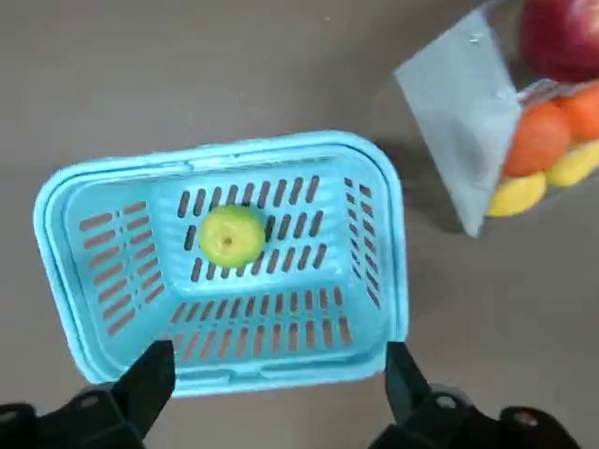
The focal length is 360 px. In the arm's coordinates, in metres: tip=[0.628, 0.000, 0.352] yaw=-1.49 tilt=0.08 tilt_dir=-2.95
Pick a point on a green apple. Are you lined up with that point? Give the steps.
Green apple: at (230, 236)
Where the gripper would land: (296, 214)
Gap right in the image ≈ -0.078 m
Gap up in the image ≈ -0.015 m
Image right, in the arm's axes = (cos(yaw), sin(yaw)) = (cos(-1.49), sin(-1.49)) = (0.081, -0.997)
Image up, in the arm's axes = (-sin(yaw), cos(yaw)) = (0.997, 0.081)
Move = gap right × image right + gap up × image up = -0.078 × (0.081, -0.997) + (-0.015) × (0.997, 0.081) = (-0.021, 0.077) m
New position = tip + move = (0.628, 0.000) + (-0.021, 0.077) = (0.607, 0.077) m
Length of the move = √((-0.021)² + 0.077²) = 0.080 m
Lined up (within 0.02 m)? 0.080 ≥ 0.02, so no
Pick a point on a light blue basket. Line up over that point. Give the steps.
Light blue basket: at (225, 155)
Where the gripper would land: (296, 214)
Gap right in the image ≈ -0.055 m
Gap up in the image ≈ 0.081 m
Image right, in the arm's axes = (cos(yaw), sin(yaw)) = (cos(-1.49), sin(-1.49)) = (0.081, -0.997)
Image up, in the arm's axes = (-sin(yaw), cos(yaw)) = (0.997, 0.081)
Move = gap right × image right + gap up × image up = -0.055 × (0.081, -0.997) + 0.081 × (0.997, 0.081) = (0.076, 0.061) m
New position = tip + move = (0.628, 0.000) + (0.076, 0.061) = (0.704, 0.061) m
Length of the move = √(0.076² + 0.061²) = 0.097 m
Lined up to begin with (within 0.02 m)? 0.097 ≥ 0.02, so no
